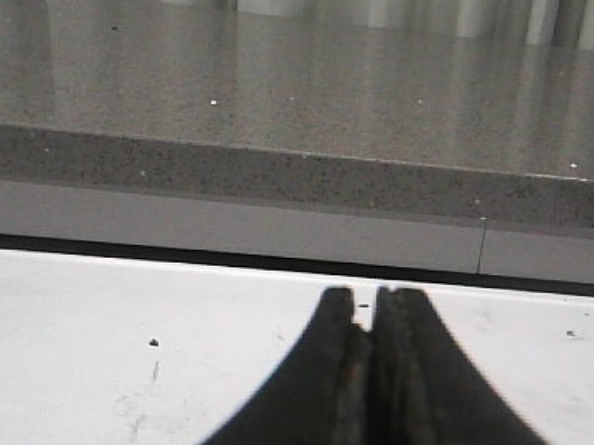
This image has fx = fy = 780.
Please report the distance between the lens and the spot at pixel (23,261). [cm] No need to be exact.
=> 60 cm.
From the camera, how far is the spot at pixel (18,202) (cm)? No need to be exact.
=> 61 cm.
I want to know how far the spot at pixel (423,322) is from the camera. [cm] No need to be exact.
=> 11 cm.
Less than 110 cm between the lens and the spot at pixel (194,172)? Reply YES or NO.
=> YES.
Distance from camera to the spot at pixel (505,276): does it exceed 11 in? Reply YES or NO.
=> YES.
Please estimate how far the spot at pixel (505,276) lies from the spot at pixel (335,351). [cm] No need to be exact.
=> 54 cm.
